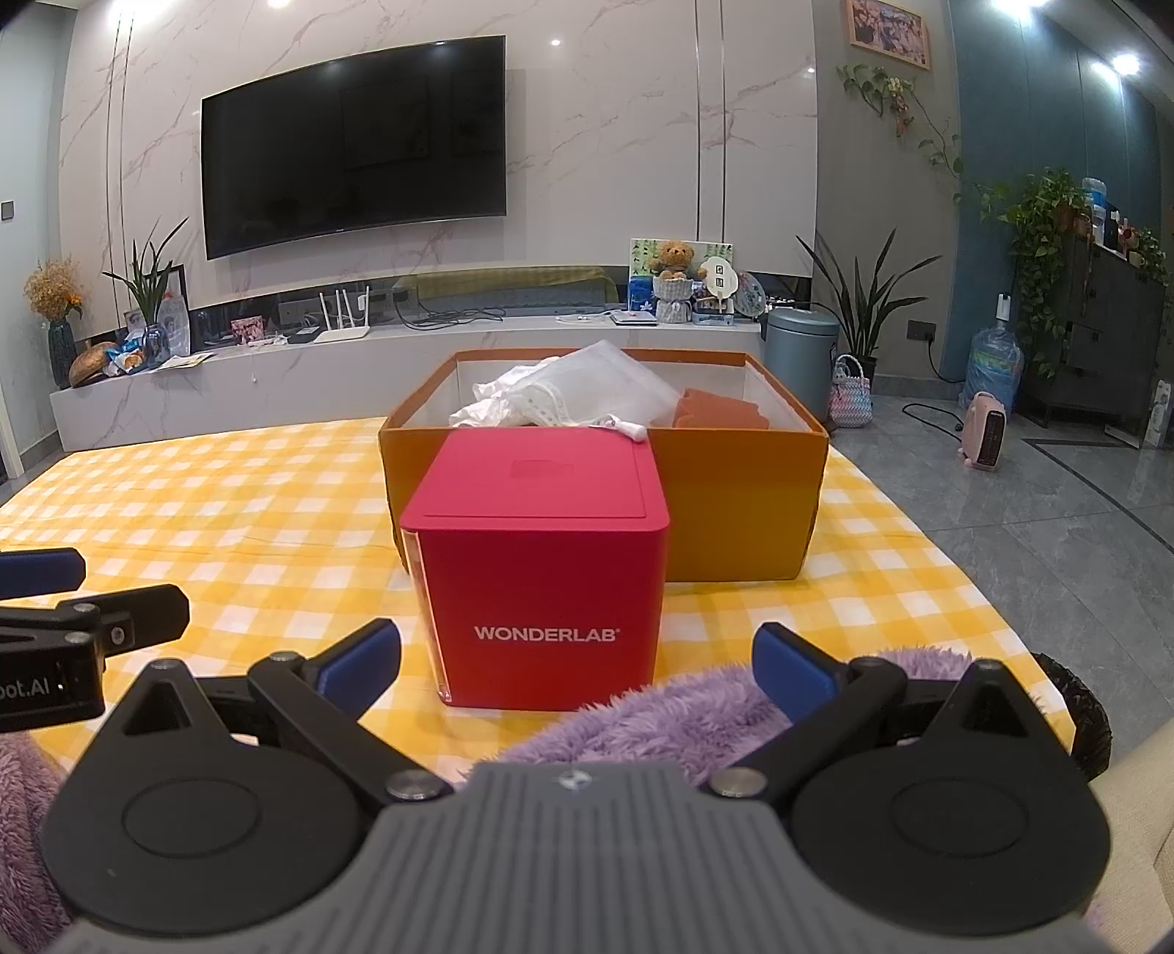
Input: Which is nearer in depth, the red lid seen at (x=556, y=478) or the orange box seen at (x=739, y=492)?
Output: the red lid
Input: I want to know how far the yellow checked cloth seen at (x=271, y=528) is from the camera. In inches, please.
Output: about 17.0in
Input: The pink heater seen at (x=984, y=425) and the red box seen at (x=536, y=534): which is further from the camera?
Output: the pink heater
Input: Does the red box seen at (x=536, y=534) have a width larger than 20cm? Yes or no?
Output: no
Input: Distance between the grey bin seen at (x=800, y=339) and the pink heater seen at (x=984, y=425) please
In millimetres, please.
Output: about 677mm
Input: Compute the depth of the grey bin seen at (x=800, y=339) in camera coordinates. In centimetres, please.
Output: about 156.0cm
